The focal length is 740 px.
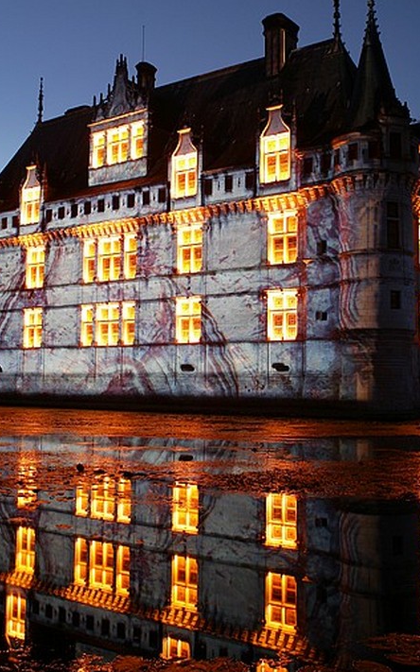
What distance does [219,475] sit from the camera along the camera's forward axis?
10.0m

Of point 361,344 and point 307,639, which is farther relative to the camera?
point 361,344

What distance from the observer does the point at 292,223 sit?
31.1 meters

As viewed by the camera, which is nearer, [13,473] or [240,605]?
[240,605]

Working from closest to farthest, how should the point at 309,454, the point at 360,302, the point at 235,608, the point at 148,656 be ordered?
the point at 148,656
the point at 235,608
the point at 309,454
the point at 360,302

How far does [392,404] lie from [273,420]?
4.66 metres

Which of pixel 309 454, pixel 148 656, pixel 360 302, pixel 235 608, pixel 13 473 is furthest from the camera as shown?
pixel 360 302

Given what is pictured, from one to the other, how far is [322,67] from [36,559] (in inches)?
1287

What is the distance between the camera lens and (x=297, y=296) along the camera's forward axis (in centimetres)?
3078

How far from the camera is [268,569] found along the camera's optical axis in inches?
209

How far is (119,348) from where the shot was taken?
1420 inches

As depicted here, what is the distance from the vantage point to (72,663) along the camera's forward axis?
3534 mm

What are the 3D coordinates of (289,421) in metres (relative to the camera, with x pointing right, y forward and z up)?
(2.82, 26.30, -3.00)

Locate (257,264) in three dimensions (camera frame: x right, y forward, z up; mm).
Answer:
(2056, 31672, 3104)

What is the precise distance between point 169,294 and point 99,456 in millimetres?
22144

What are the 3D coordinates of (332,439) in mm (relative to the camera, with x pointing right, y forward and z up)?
(2835, 17259, -2378)

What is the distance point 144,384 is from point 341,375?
10.2 metres

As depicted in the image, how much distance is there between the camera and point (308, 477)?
991 cm

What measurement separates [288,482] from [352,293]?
19910 mm

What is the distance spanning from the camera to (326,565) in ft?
17.8

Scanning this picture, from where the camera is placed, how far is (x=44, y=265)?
3988 cm

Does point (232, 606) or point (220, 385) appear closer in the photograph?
point (232, 606)

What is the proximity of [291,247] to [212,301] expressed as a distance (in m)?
4.43
